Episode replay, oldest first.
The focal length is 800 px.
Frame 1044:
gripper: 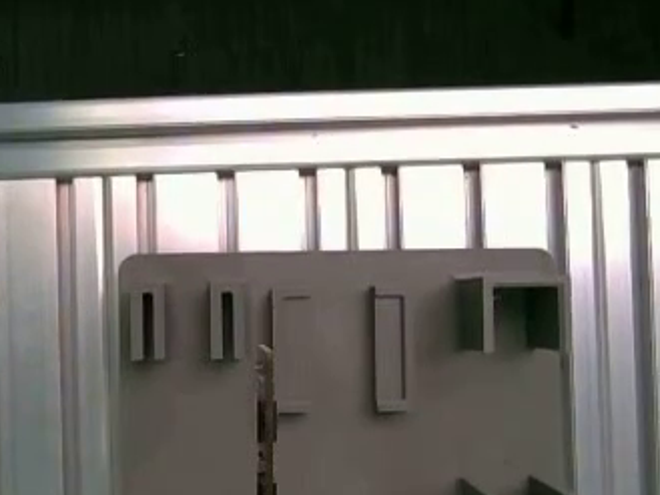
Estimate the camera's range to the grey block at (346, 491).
about 37.5 cm
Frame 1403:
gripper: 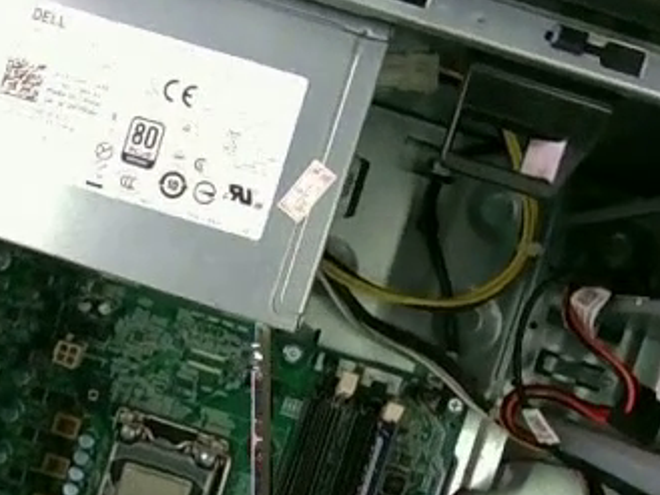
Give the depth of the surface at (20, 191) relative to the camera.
about 19.3 cm
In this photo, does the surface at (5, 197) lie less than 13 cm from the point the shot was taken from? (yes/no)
no
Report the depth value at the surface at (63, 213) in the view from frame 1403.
about 19.4 cm
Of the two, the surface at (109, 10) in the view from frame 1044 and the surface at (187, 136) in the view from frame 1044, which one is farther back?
the surface at (109, 10) in the view from frame 1044
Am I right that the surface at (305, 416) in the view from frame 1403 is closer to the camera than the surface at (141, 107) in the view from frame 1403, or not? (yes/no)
no
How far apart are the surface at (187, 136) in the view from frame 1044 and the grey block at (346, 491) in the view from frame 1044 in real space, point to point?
about 18.6 cm
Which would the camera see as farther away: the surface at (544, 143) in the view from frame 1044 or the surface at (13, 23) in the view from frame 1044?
the surface at (13, 23) in the view from frame 1044
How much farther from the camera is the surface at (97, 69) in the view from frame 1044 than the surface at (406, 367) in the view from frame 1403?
79.8 cm
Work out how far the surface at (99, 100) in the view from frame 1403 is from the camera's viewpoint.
about 19.6 cm
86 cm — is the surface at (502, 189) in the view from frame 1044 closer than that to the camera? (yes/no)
yes
